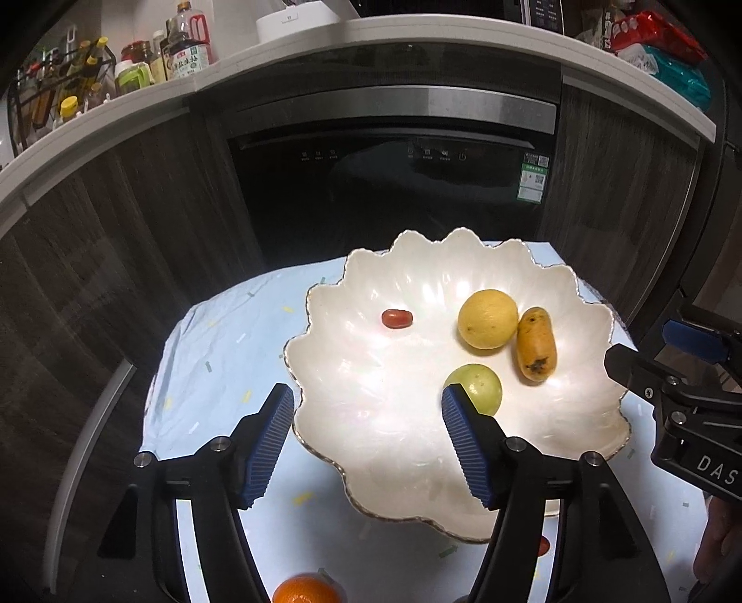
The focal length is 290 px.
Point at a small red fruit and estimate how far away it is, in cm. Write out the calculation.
Pixel: (397, 318)
Opposite edges: (381, 319), (412, 319)
Size in pixels = 412 - 381 = 31 px
Physical size ≈ 3.1 cm
Distance = focal length × physical size / size in pixels = 290 × 3.1 / 31 = 29.0 cm
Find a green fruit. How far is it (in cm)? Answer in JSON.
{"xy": [480, 385], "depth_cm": 18.8}
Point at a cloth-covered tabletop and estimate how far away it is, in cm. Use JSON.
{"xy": [217, 343], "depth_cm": 29.2}
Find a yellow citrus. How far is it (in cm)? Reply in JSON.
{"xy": [486, 318], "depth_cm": 22.0}
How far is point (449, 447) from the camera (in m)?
0.20
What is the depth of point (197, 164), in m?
0.43
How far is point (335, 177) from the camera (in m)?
0.46
